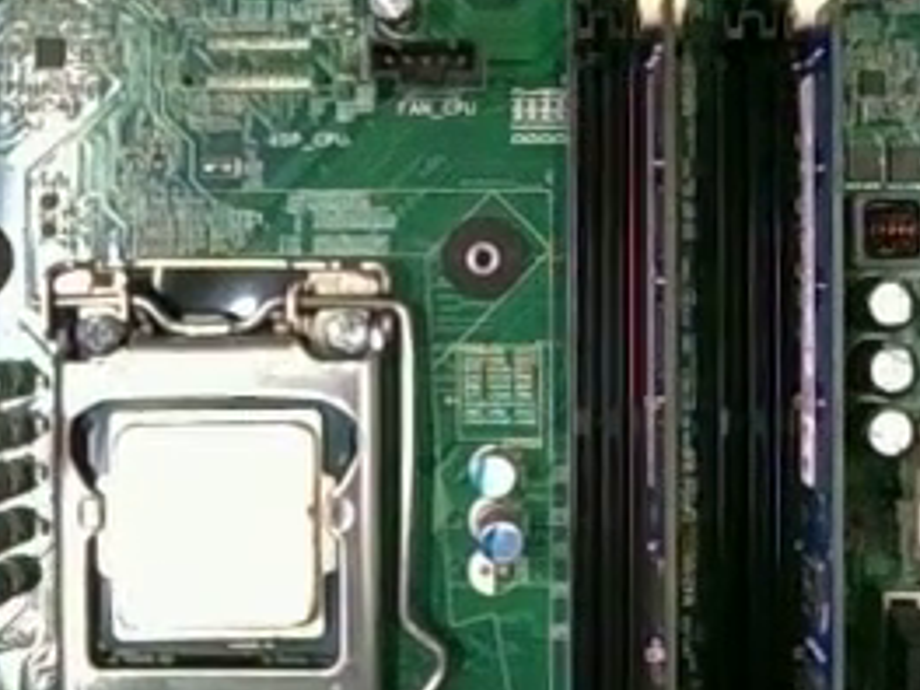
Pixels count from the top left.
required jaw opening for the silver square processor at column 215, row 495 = 1.2 inches
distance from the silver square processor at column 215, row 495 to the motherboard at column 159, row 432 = 0.5 inches
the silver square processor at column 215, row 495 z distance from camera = 7.8 inches
